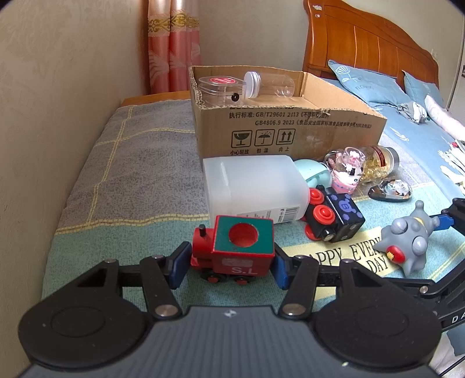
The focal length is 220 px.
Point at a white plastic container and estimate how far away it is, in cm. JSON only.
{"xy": [254, 187], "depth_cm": 16.8}
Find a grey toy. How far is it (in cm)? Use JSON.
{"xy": [404, 240], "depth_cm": 14.4}
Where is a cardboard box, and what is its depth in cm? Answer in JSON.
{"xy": [323, 118], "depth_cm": 21.1}
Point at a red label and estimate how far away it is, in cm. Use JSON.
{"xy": [218, 80], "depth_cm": 33.2}
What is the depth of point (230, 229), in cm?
12.3
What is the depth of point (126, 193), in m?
0.209
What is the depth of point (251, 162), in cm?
19.0
